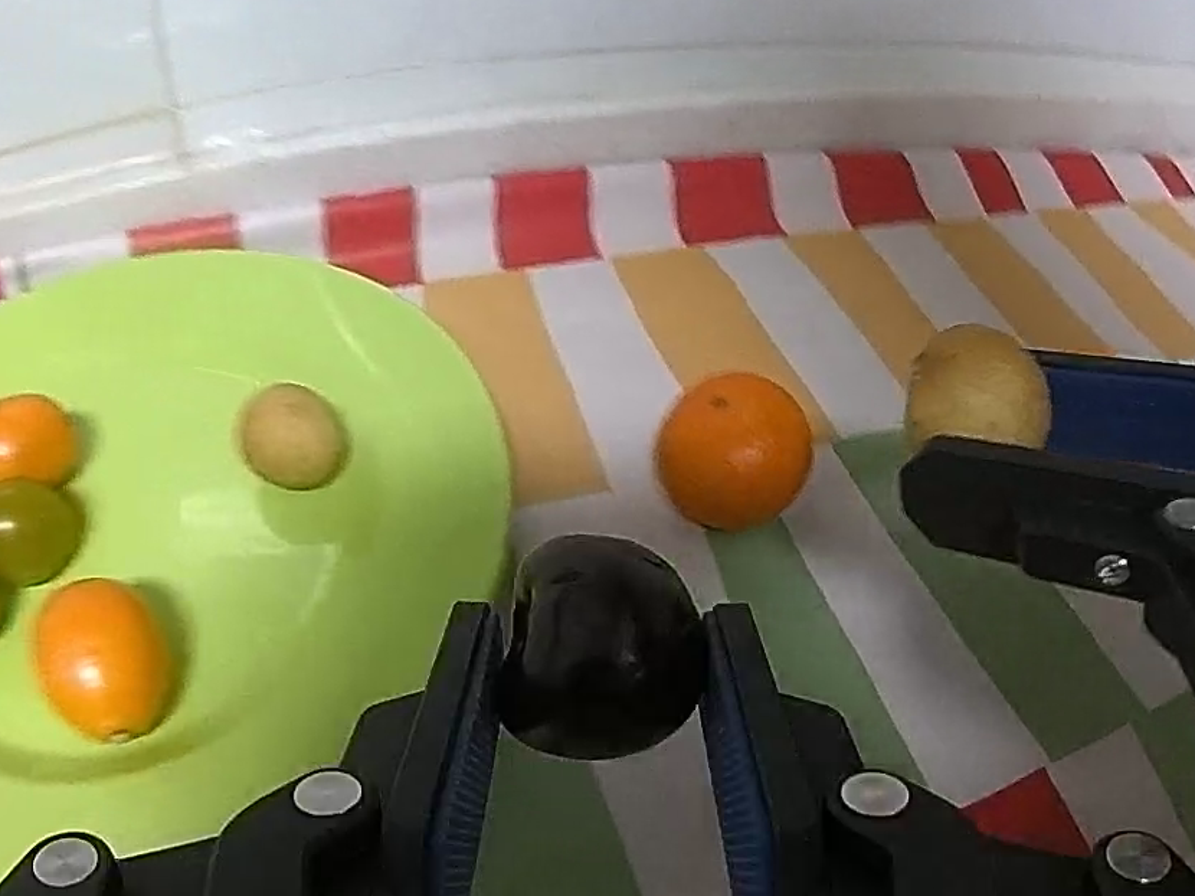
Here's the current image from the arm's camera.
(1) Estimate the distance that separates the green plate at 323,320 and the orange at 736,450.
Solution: 0.132 m
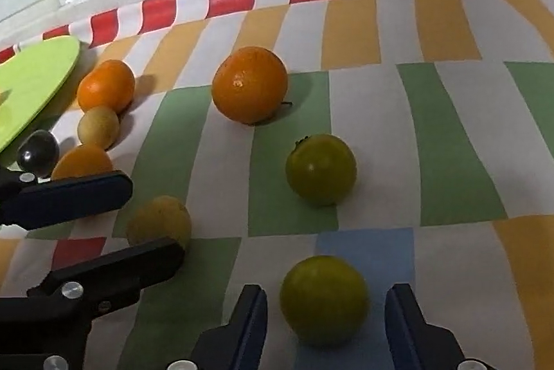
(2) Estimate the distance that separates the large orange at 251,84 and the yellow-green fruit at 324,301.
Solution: 0.113 m
